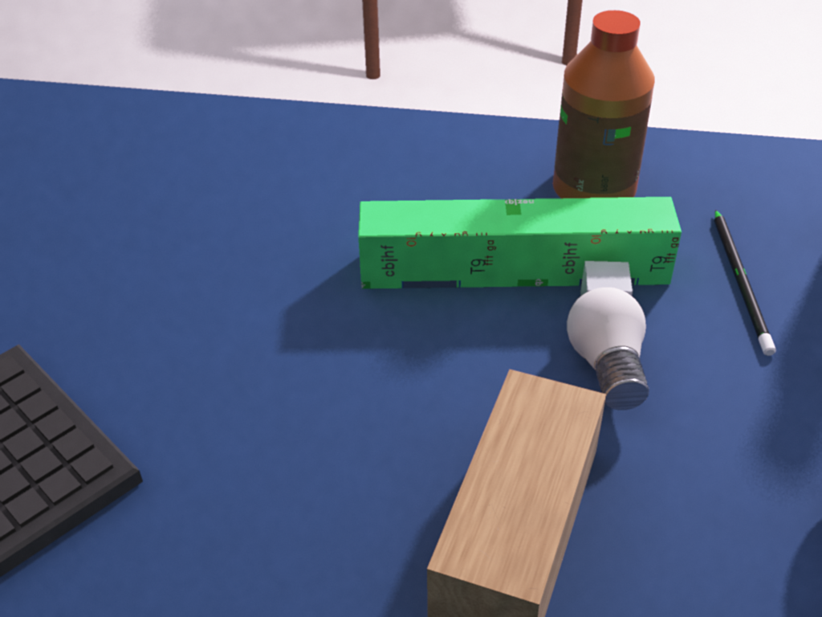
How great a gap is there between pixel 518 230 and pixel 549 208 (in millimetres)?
30

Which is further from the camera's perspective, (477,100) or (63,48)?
(63,48)

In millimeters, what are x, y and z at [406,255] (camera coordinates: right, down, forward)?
(-3, -33, 653)

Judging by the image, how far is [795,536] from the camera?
536 mm

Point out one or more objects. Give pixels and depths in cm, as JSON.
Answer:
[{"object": "bottle", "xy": [604, 112], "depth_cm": 67.2}, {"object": "bulb", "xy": [612, 344], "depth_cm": 58.6}]

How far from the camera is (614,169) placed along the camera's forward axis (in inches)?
27.67

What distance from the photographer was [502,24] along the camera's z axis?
2.139 metres

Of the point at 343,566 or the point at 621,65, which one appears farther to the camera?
the point at 621,65

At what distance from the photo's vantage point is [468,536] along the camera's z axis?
48.3cm

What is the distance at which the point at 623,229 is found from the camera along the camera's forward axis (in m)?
0.644

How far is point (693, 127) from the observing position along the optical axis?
186.9cm

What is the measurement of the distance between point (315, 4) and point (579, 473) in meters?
1.870

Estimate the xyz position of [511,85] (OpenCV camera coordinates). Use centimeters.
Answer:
(19.0, -41.9, 197.5)

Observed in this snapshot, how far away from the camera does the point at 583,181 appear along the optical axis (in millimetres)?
713

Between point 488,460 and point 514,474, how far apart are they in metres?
0.015

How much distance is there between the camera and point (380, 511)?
551 millimetres

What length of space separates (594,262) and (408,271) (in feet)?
0.380

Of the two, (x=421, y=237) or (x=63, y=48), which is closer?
(x=421, y=237)
